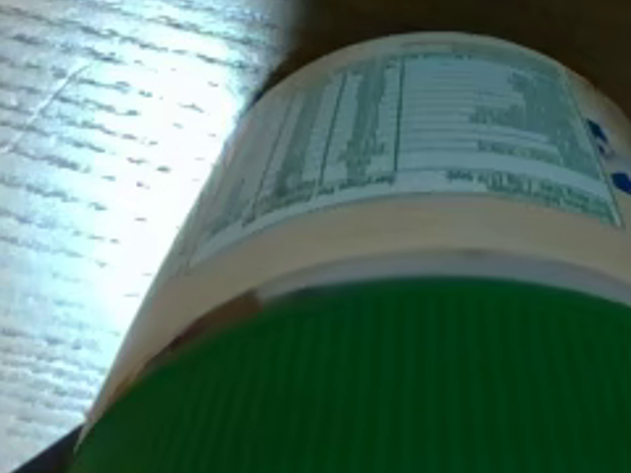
Find the distance between the point at (11, 316) and the camera. Report lengths in cm. A rough figure will do. Say it as you would aloud.
Fifteen centimetres
Find the distance between the point at (232, 95) and the camera. Report lengths in cm. A rough figure will do. Say it as you would aloud.
Twelve centimetres
Find the distance between the point at (521, 256) and the camera. Report lengths in cm. A rough figure will do. Say it as you would aloud.
Six centimetres
Find the distance between the point at (111, 193) and the camera. Report lengths in cm. A rough figure will do. Say it as you would aloud.
Thirteen centimetres
Find the distance between the point at (9, 35) and the camera. Report lengths in cm. A rough figure will do. Say it as you would aloud.
Twelve centimetres
